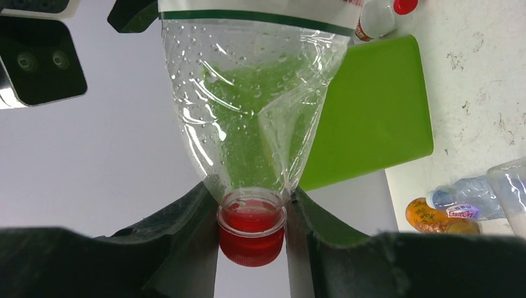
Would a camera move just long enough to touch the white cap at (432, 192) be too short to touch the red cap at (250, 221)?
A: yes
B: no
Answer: B
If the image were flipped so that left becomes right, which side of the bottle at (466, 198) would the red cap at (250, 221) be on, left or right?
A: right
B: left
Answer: A
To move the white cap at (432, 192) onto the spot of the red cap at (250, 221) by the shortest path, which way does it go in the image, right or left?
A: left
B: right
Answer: A
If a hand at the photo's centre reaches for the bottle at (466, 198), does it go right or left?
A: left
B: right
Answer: B
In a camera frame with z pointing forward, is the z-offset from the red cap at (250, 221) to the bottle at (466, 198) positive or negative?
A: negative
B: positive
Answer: B
